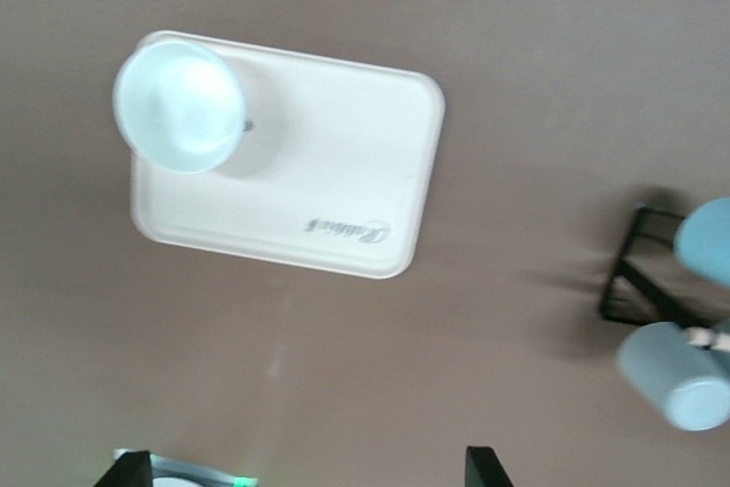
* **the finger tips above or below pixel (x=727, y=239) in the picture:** below
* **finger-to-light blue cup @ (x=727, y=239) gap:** 42.1 cm
